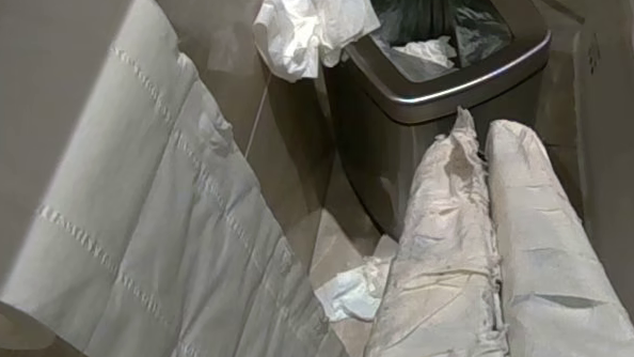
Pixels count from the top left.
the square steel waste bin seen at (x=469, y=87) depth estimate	0.59 m
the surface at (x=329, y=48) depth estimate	0.64 m
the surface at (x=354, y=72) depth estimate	0.62 m
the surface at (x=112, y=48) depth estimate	0.22 m
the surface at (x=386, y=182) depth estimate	0.71 m
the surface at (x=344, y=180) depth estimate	0.90 m
